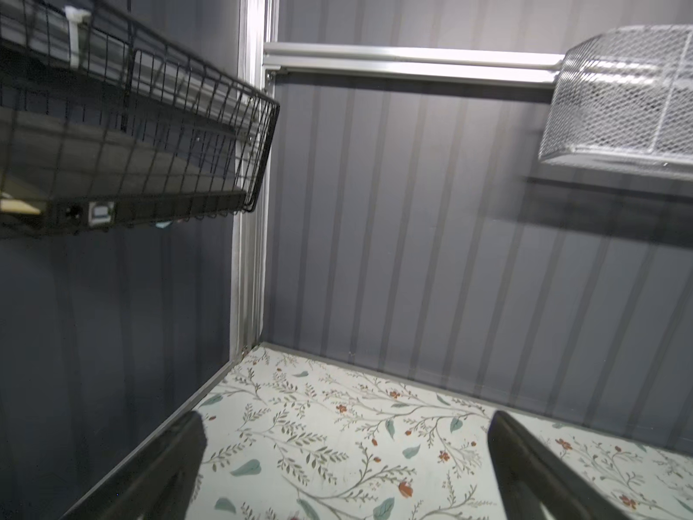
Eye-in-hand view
- Verify: the surface at [27, 286] has smaller depth from the camera than the surface at [526, 50].
Options: Yes | No
- Yes
- Verify: the surface at [203, 199] has smaller depth from the camera than the surface at [400, 257].
Options: No | Yes
- Yes
- Depth estimate for the surface at [340, 199], please.
Options: 25.8 cm | 49.7 cm
- 49.7 cm
- What distance is the surface at [403, 212] from the camera at?
Options: 47.7 cm | 73.0 cm
- 47.7 cm
- From the camera's point of view, is the surface at [619, 397] more than 30 cm away?
Options: Yes | No
- Yes
